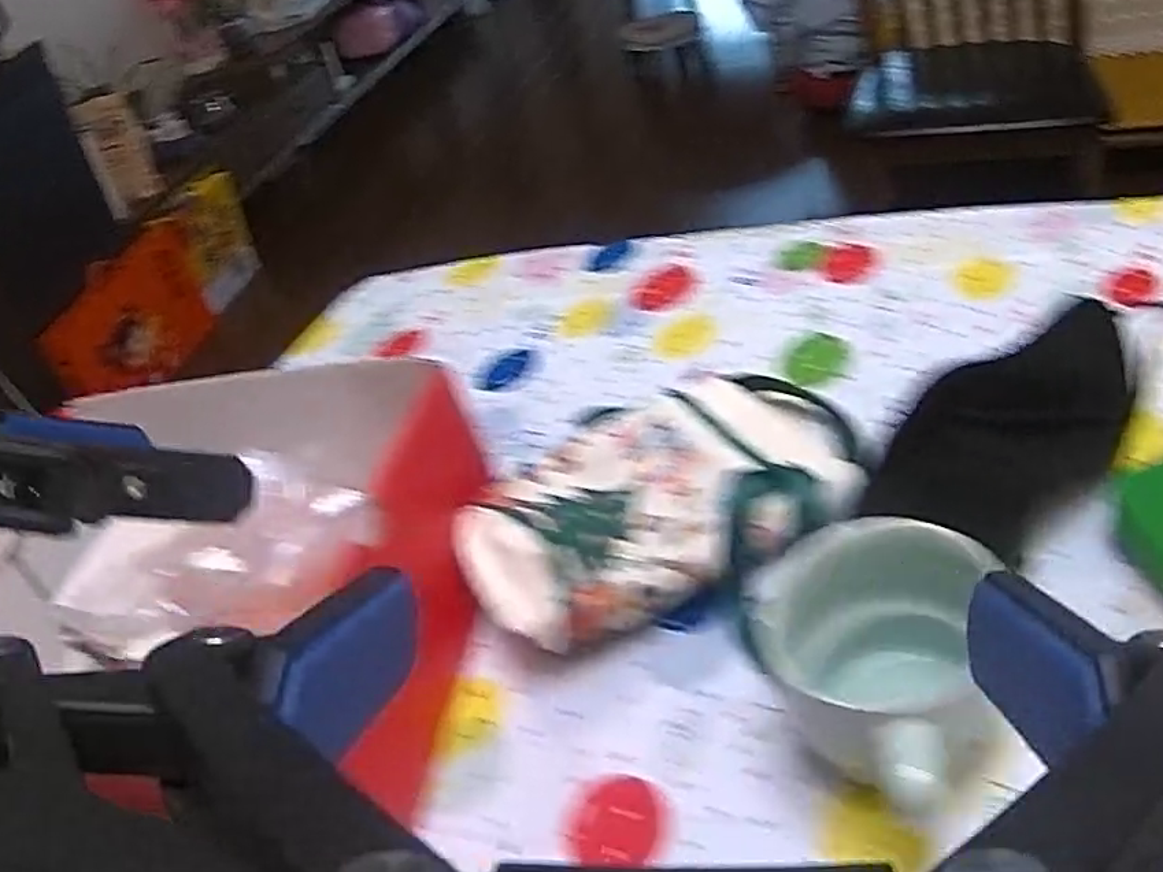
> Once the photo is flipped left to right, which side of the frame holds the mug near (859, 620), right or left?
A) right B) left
B
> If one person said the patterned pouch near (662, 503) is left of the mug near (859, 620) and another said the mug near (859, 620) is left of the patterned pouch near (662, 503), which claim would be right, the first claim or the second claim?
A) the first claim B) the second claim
A
